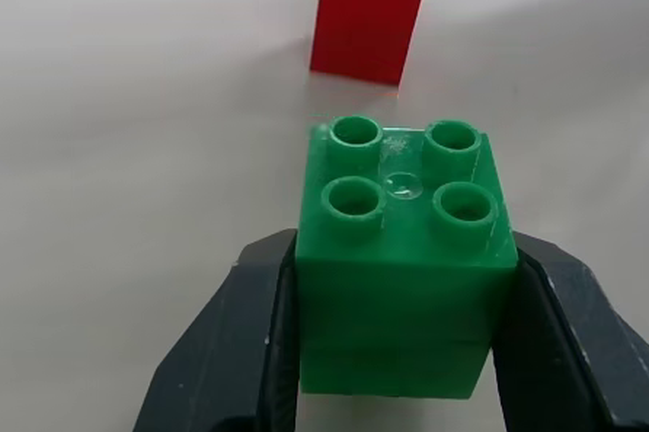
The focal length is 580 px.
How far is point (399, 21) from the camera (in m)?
0.184
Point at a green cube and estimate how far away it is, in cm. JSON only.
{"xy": [402, 252], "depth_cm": 8.2}
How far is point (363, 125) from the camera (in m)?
0.099
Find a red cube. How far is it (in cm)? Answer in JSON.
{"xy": [370, 0], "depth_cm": 18.0}
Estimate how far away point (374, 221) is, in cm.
8.2
